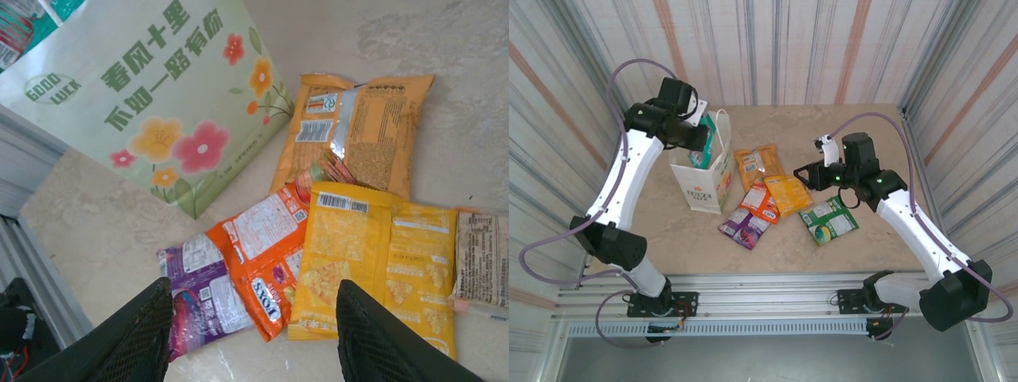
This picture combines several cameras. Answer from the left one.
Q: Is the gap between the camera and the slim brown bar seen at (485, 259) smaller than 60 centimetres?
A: Yes
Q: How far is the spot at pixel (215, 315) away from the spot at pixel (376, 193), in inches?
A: 8.1 inches
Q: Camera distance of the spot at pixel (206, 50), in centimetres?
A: 28.0 centimetres
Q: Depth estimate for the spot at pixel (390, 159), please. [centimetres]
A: 31.2 centimetres
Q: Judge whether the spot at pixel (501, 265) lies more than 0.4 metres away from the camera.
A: No
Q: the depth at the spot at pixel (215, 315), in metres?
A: 0.326 metres
